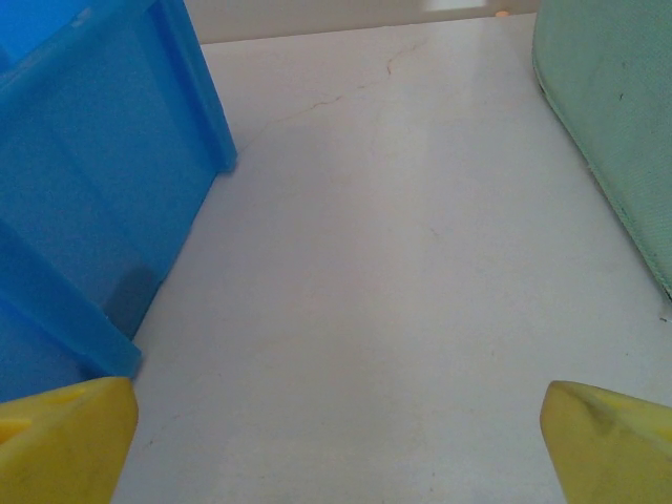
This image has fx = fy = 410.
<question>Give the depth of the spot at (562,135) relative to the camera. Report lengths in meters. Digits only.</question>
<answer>0.241</answer>
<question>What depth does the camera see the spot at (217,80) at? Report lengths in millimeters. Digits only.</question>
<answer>340</answer>
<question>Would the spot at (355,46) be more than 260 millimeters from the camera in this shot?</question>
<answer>Yes.</answer>
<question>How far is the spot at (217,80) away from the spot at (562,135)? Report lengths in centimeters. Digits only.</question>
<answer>26.1</answer>
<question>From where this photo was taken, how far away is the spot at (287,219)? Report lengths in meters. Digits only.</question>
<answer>0.227</answer>
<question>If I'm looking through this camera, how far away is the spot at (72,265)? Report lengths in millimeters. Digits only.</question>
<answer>148</answer>
